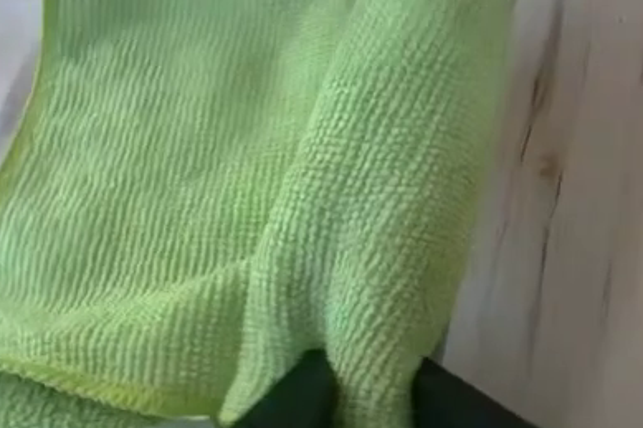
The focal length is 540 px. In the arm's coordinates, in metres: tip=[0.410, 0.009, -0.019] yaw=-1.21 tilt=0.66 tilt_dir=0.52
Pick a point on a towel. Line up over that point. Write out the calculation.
Towel: pixel (362, 344)
Spot straight below the gripper: (376, 382)
Error right in the image ~ -0.002 m
Error up in the image ~ 0.004 m
Image right, in the arm's axes = (cos(yaw), sin(yaw)) = (cos(-1.21), sin(-1.21)) = (0.353, -0.936)
Image up, in the arm's axes = (-sin(yaw), cos(yaw)) = (0.936, 0.353)
Move = error right * image right + error up * image up = -0.002 * (0.353, -0.936) + 0.004 * (0.936, 0.353) = (0.003, 0.003) m
Goal = tip + move = (0.410, 0.009) + (0.003, 0.003) = (0.413, 0.012) m
Length of the move = sqrt(0.003**2 + 0.003**2) = 0.004 m
Lined up to begin with (within 0.02 m)? 0.004 < 0.02, so yes
